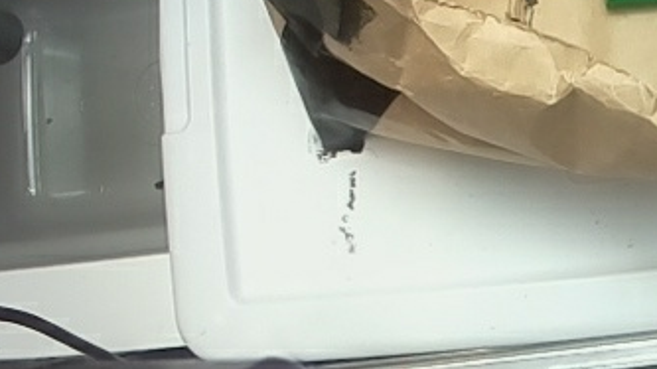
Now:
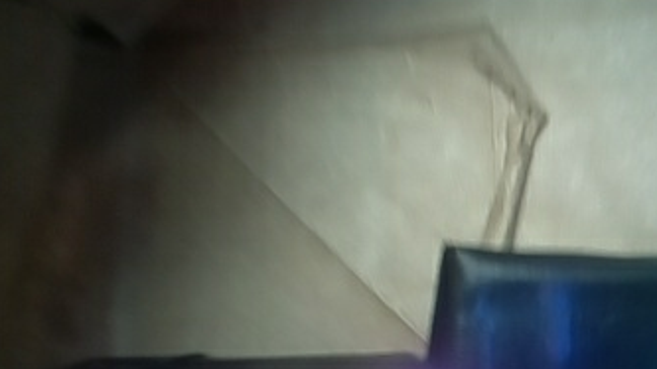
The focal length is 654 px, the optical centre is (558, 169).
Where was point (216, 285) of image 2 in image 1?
out of view
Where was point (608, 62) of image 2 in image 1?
out of view
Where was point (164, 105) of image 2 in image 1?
out of view
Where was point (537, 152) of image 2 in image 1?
out of view
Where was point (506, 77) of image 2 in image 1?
out of view
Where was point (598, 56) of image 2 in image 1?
out of view
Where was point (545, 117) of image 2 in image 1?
out of view
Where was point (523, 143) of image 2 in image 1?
out of view
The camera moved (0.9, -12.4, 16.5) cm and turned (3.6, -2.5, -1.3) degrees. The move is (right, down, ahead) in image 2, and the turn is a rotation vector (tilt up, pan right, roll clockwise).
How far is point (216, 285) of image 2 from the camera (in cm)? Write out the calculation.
Same point in image 1: out of view, so can't triangulate
Depth by eye ≈ 14.2 cm
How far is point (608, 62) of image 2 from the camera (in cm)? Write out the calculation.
Same point in image 1: out of view, so can't triangulate
Depth by eye ≈ 14.2 cm
